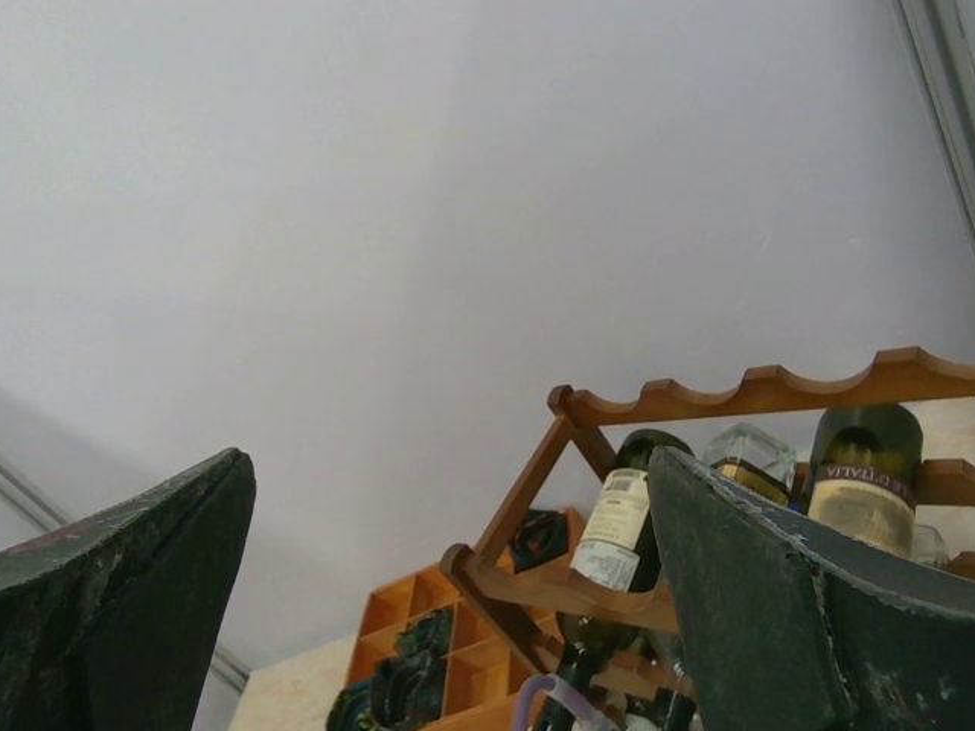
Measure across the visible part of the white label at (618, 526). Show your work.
True span ≈ 4.4 cm
Edges: (591, 516), (638, 534)
Span in the image = sqrt((638 - 591)^2 + (534 - 516)^2) = 50 px
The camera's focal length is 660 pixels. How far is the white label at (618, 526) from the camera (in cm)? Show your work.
Distance from the camera = focal length * true span / span in the image = 660 * 4.4 / 50 = 58.1 cm
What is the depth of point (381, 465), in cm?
88.2
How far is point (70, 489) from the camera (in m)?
0.950
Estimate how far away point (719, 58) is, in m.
0.610
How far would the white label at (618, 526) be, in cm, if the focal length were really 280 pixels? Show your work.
Distance from the camera = focal length * true span / span in the image = 280 * 4.4 / 50 = 24.6 cm
